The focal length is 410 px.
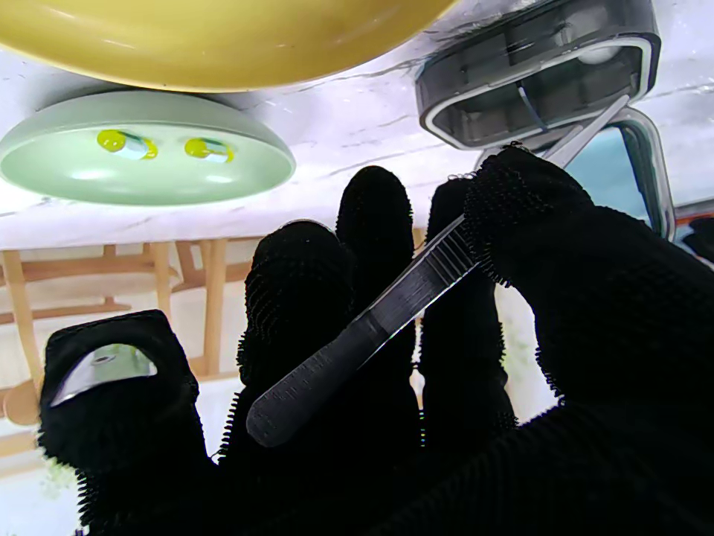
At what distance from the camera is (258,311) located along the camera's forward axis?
0.294 feet

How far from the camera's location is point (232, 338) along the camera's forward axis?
504mm

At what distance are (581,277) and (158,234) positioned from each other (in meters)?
0.36

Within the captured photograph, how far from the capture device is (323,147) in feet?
0.67

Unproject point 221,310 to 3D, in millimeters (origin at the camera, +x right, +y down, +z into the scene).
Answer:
(-160, 51, 493)

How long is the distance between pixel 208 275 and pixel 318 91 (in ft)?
1.23

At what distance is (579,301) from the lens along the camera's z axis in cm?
6.1

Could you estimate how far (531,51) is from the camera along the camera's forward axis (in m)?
0.12

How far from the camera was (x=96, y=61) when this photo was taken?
0.09 meters

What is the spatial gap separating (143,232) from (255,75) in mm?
290

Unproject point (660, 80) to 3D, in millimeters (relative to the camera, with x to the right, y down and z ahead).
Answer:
(132, -81, 169)

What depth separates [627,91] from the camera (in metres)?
0.14

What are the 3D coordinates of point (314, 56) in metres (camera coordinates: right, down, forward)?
(-0.010, -0.051, 0.100)

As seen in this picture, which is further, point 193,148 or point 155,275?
point 155,275

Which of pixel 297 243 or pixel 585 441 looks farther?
pixel 297 243

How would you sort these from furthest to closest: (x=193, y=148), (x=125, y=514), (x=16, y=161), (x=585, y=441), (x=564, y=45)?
(x=193, y=148) → (x=16, y=161) → (x=564, y=45) → (x=125, y=514) → (x=585, y=441)

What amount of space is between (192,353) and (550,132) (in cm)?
45.0

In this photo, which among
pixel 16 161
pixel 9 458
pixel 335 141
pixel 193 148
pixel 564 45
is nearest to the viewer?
pixel 564 45

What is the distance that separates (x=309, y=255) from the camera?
87 mm

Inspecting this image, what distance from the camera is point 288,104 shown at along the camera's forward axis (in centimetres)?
15.7

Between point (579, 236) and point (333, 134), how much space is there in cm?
14.3

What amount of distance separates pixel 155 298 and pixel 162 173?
0.32 meters

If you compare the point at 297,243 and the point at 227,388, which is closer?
the point at 297,243
